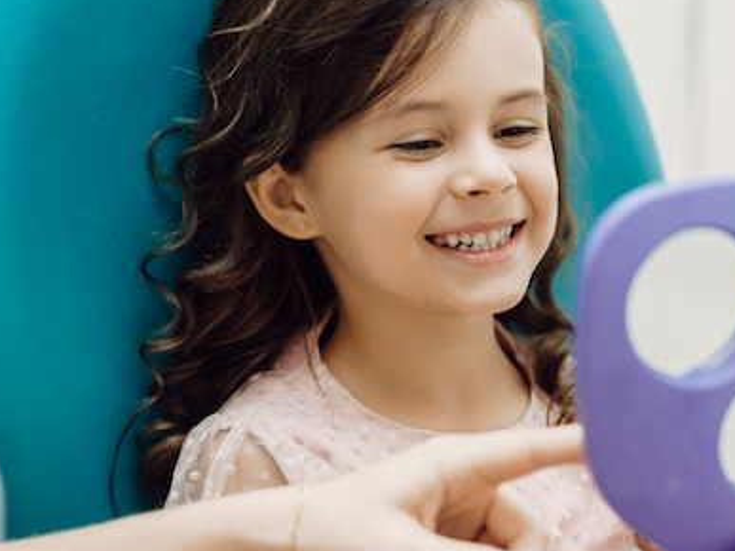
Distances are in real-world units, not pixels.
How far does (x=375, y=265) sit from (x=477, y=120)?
11 centimetres

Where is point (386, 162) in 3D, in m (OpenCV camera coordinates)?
(0.01, -0.07, 0.85)

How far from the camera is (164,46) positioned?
35.1 inches

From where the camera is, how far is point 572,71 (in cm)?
102

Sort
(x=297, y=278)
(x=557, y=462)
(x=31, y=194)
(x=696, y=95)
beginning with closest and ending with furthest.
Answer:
(x=557, y=462), (x=31, y=194), (x=297, y=278), (x=696, y=95)

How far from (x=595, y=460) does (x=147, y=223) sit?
0.45 meters

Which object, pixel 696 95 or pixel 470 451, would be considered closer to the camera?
pixel 470 451

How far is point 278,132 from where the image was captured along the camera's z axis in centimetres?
89

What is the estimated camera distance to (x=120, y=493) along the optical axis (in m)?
0.89

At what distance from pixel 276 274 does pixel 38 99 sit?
0.23 m

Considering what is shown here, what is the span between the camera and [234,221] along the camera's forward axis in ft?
3.06

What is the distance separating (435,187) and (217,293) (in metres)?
0.19

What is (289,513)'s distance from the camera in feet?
2.11

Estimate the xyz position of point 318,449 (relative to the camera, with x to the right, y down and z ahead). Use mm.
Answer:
(-33, 116, 895)

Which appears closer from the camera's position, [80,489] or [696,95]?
[80,489]

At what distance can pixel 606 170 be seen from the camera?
103cm

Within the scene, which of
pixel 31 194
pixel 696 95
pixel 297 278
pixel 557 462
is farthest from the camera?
pixel 696 95

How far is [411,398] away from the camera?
0.95 metres

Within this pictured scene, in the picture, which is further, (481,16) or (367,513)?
(481,16)

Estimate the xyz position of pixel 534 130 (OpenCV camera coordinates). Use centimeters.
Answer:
(11, -9, 87)

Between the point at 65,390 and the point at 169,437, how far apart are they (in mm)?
81

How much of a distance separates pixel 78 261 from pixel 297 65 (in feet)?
0.63

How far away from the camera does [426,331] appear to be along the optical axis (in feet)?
3.08
